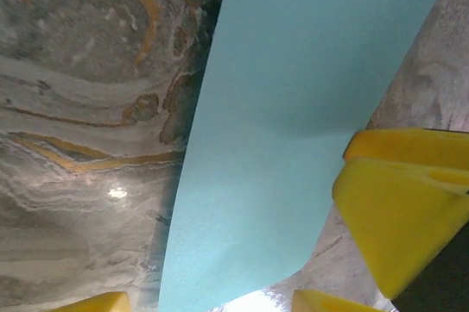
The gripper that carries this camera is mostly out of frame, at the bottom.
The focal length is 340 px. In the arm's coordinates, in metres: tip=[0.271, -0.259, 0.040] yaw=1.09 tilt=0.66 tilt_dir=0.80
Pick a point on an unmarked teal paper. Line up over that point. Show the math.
Unmarked teal paper: at (310, 47)
Where the gripper would land: (161, 252)
Error right in the picture ≈ 0.055 m
Error up in the picture ≈ 0.056 m
Picture right, in the arm's axes = (cos(yaw), sin(yaw)) = (cos(1.09), sin(1.09)) = (0.462, 0.887)
Picture up, in the arm's axes = (-sin(yaw), cos(yaw)) = (-0.887, 0.462)
Move = error right × picture right + error up × picture up = 0.055 × (0.462, 0.887) + 0.056 × (-0.887, 0.462) = (-0.024, 0.075) m
Goal = tip + move = (0.271, -0.259) + (-0.024, 0.075) = (0.247, -0.184) m
Length of the move = √((-0.024)² + 0.075²) = 0.079 m
Lined up to begin with (within 0.02 m)? 0.079 ≥ 0.02, so no
